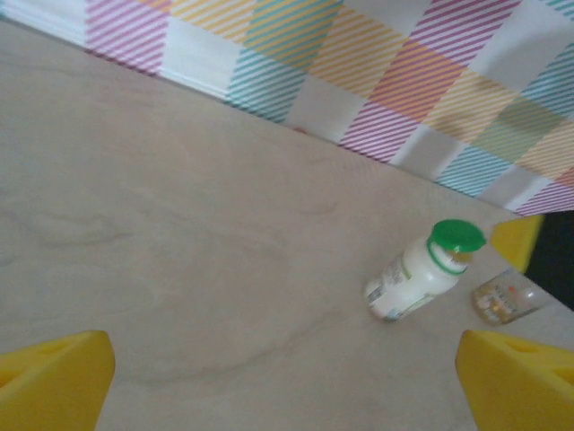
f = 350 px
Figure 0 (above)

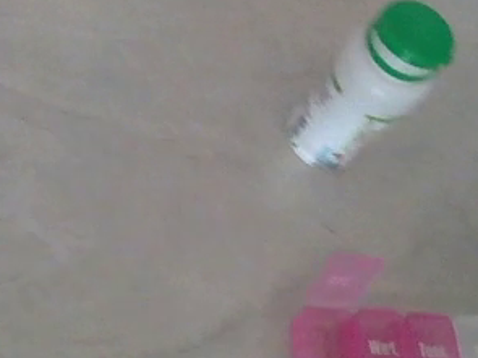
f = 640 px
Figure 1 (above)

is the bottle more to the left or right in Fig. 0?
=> right
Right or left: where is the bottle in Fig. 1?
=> right
